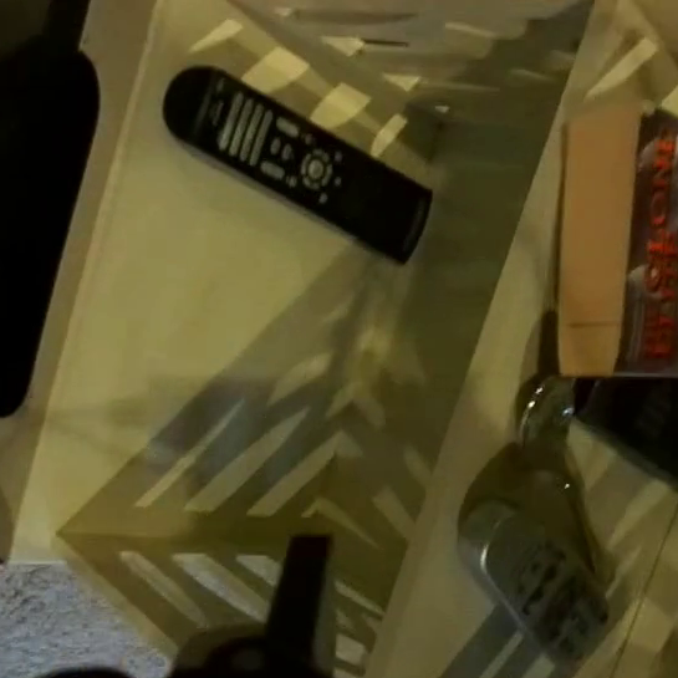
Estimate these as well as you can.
To get rid of the grey handset with a single half-width crop, which side should I cut away, right or left?
right
With pixel rows counted downward from the top edge, which has the larger row number, the remote or the grey handset?
the grey handset
Tearing strips off a print of this image starting at its top, which of the grey handset or the remote is torn away first?
the remote
Is a left pan the correct fix for the grey handset being off-centre?
no
